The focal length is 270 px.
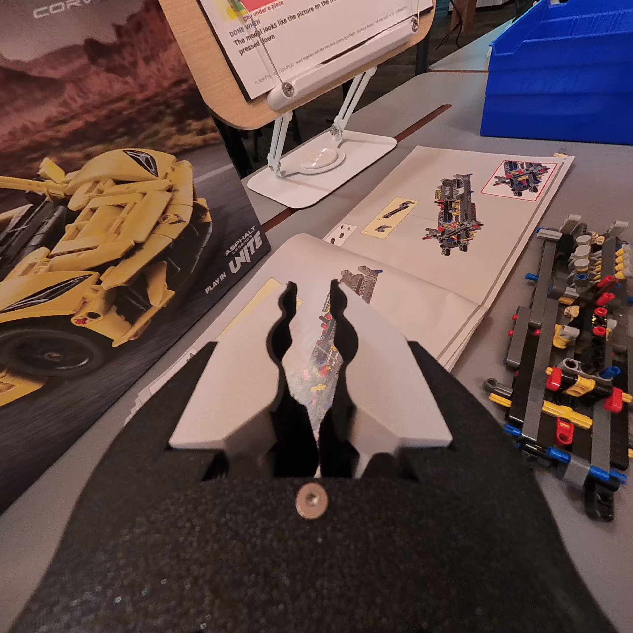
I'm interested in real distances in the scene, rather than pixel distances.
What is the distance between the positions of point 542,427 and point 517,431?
15 millimetres

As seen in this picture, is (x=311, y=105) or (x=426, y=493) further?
(x=311, y=105)

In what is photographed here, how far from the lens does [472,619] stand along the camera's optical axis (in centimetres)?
3.8

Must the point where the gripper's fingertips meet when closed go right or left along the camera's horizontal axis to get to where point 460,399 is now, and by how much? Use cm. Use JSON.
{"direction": "right", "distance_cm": 4.0}

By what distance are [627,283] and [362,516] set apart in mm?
282

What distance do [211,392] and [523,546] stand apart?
0.075 meters

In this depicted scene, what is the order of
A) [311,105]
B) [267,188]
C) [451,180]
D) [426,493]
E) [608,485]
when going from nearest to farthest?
[426,493] → [608,485] → [451,180] → [267,188] → [311,105]

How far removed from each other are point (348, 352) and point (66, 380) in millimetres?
238

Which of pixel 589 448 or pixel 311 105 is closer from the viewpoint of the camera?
pixel 589 448

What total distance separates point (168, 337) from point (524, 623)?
0.294 meters

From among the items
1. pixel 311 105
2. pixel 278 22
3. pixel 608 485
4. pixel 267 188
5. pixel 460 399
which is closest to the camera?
pixel 460 399

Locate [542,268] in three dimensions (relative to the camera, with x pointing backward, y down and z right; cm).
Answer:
(-22.8, -4.1, 19.3)

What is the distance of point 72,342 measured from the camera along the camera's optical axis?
205 mm

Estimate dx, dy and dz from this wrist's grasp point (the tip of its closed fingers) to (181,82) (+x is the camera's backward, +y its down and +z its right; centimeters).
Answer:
(-5.1, -16.5, -10.4)

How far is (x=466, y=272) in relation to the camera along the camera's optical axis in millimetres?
249

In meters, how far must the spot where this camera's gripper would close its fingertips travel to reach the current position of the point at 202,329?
0.180

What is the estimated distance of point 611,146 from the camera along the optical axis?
0.318 metres

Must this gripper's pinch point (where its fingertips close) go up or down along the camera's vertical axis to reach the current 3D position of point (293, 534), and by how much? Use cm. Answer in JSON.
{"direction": "down", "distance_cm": 5.2}

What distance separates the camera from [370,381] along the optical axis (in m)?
0.080

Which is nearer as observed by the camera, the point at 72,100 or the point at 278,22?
the point at 72,100

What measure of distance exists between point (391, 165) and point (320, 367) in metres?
0.342

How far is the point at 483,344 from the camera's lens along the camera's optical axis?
210 millimetres

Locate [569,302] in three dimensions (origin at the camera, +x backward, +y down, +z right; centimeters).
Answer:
(-20.6, -1.1, 19.7)

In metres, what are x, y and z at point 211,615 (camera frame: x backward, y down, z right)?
(-0.038, 0.042, -0.015)

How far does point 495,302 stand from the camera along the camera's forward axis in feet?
0.753

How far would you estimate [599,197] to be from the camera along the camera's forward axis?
0.901ft

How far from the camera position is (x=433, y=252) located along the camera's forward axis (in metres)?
0.272
